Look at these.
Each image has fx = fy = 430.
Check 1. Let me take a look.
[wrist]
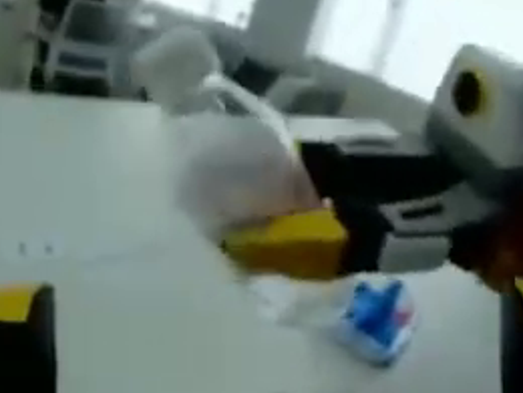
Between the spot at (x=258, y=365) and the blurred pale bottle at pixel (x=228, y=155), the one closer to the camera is the blurred pale bottle at pixel (x=228, y=155).
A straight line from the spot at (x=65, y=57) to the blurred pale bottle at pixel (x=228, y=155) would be 105.1 inches long.
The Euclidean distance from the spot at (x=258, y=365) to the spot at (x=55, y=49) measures 98.6 inches.
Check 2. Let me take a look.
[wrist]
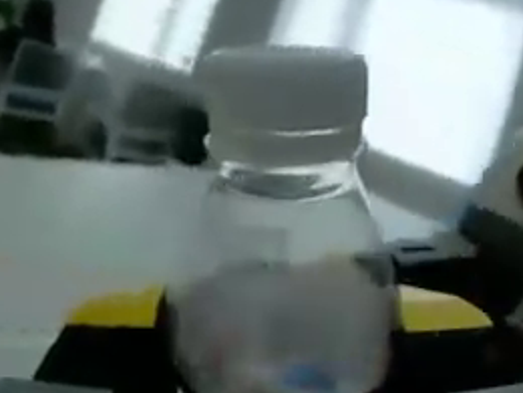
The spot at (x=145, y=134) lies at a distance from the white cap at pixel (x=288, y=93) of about 108.1 inches.
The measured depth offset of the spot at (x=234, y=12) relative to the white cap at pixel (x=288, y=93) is 123.4 inches.
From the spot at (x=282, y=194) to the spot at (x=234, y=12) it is 136.1 inches.
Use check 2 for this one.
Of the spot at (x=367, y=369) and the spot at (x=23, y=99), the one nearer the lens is the spot at (x=367, y=369).
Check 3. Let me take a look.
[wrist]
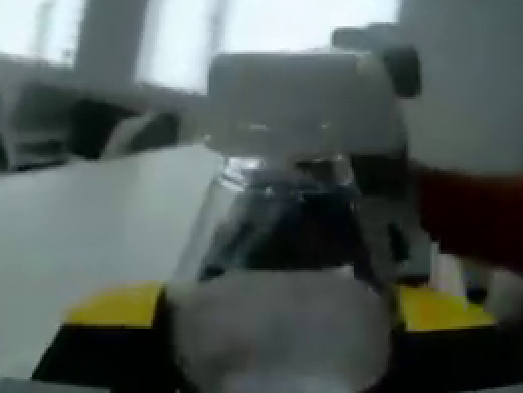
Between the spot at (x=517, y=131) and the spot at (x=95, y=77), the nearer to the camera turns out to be the spot at (x=517, y=131).
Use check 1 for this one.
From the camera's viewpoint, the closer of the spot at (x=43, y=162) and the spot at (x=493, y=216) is the spot at (x=493, y=216).
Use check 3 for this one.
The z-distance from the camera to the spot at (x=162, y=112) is 116.9 inches.
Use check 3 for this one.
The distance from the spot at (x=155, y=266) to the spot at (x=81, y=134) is 82.7 inches.
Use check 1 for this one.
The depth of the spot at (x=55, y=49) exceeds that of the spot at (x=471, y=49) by 83.1 inches.
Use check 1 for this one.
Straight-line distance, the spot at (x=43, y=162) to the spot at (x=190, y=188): 22.5 inches.
